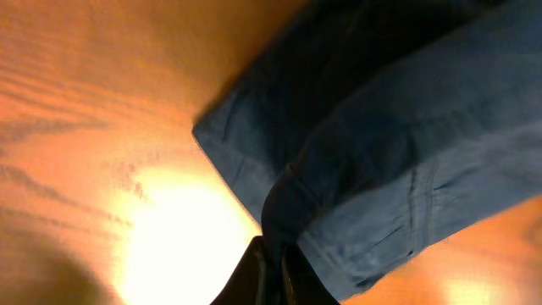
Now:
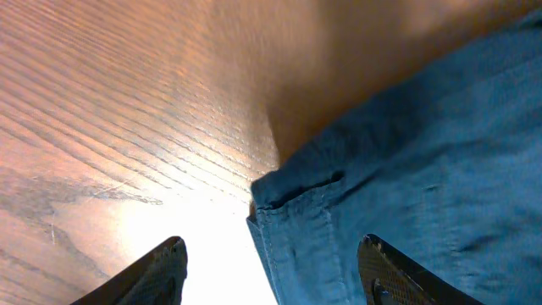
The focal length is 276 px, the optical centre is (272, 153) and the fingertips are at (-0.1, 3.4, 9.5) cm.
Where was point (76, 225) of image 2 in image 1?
[29, 161]
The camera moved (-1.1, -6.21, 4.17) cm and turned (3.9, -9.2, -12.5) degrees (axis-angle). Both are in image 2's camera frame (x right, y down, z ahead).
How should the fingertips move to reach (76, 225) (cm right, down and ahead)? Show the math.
Same point in image 1: (29, 161)
Lens distortion: small
With the camera's turn undone = (29, 161) rotated by (-3.9, 9.2, 12.5) degrees = (100, 135)
Shift in y = 135 − 225 = -90 px
Pixels from centre = 135 − 153 = -18 px
Depth = (focal length × move down − pixels from centre × move ahead) / shift = (276 × (-6.21) − (-18) × 4.17) / (-90) = (-1713.96 − (-75.06)) / (-90) = -1638.9 / (-90) = 18.2 cm
Right of the camera ≈ -13.1 cm
Down from the camera ≈ 4.8 cm
From the fingertips = (right, down, depth) − fingertips = (-13.1, 4.8, 18.2) − (-0.1, 3.4, 9.5) = (-13.0, 1.4, 8.7) cm
Between the fingers? no
